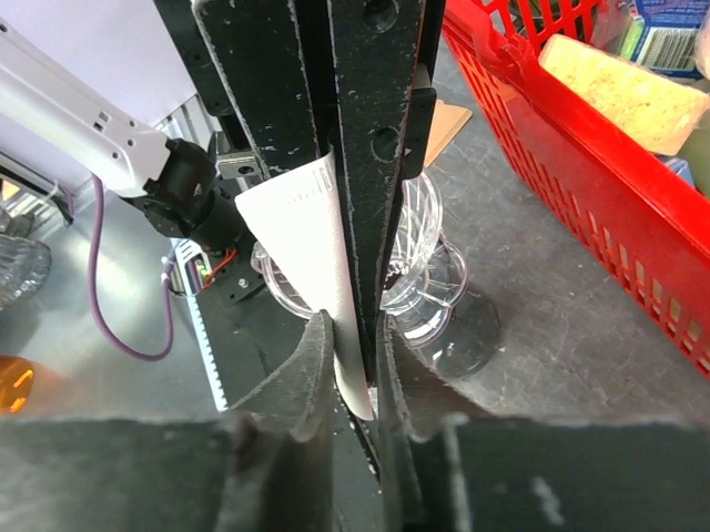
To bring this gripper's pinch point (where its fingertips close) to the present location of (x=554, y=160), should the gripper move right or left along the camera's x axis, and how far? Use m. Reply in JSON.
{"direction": "right", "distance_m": 0.122}

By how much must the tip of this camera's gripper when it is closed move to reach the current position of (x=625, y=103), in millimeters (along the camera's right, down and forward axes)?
(153, -111, 118)

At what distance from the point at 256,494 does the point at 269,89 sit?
9.6 centimetres

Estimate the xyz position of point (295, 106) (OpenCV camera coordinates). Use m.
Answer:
(-0.014, -0.039, 0.117)

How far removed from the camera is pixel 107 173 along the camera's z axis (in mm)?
433

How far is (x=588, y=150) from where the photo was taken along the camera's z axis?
186 mm

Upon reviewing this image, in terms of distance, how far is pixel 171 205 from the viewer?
1.530ft

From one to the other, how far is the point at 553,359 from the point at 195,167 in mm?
379

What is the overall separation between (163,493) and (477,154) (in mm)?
498

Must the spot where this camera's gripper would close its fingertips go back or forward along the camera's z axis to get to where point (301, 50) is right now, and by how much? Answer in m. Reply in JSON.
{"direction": "back", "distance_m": 0.041}

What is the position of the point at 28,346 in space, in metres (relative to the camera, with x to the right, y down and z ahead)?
(-0.466, 0.115, 0.686)

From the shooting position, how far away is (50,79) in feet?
1.237

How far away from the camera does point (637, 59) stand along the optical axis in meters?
0.341

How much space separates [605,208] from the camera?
25.9cm

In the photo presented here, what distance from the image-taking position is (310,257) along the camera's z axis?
0.135 m

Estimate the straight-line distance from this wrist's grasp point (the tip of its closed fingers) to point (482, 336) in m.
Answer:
0.282

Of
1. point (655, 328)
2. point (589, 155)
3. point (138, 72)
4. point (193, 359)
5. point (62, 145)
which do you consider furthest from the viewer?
point (138, 72)

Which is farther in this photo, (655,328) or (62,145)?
(62,145)

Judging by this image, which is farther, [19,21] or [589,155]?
[19,21]

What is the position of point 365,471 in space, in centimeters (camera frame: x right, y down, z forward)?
(0.9, 17.5, 40.4)

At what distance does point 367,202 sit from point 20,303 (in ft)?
2.618

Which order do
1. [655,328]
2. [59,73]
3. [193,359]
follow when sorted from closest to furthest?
[655,328] < [59,73] < [193,359]

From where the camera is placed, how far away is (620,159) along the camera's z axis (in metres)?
0.177

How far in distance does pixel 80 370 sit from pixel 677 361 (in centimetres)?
65.3

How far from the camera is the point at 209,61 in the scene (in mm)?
125

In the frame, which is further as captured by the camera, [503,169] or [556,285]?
[503,169]

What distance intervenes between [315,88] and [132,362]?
1.821ft
